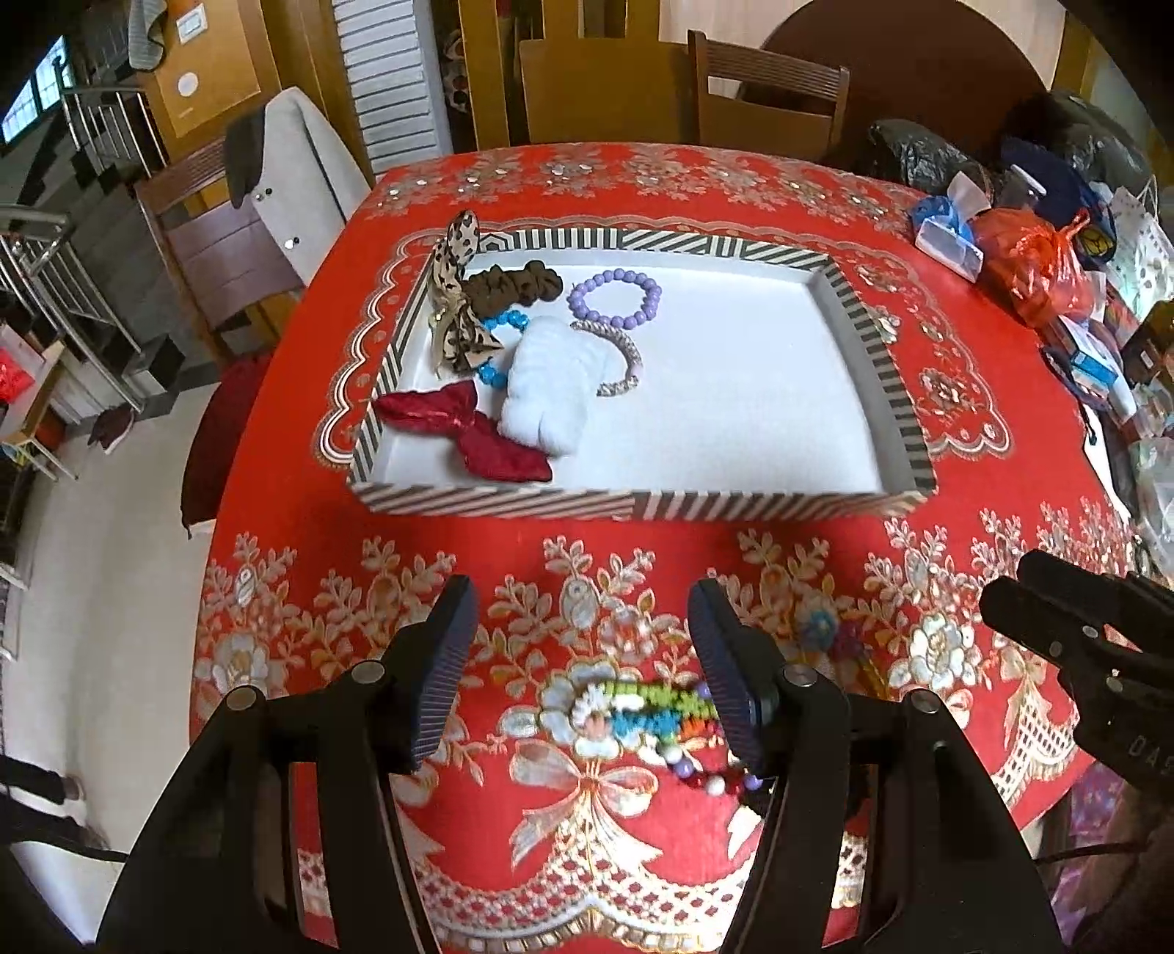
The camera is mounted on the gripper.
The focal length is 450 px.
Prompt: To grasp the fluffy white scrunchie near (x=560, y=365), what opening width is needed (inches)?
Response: To grasp the fluffy white scrunchie near (x=560, y=365), the gripper must open about 1.8 inches.

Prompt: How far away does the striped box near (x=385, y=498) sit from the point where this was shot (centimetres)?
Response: The striped box near (x=385, y=498) is at a depth of 22.1 centimetres.

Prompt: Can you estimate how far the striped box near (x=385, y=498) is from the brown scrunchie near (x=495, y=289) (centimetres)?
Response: The distance of the brown scrunchie near (x=495, y=289) from the striped box near (x=385, y=498) is about 17.2 centimetres.

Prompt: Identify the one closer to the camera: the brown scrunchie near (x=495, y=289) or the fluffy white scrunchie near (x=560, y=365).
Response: The brown scrunchie near (x=495, y=289) and the fluffy white scrunchie near (x=560, y=365) differ in depth, and the closer of them is the fluffy white scrunchie.

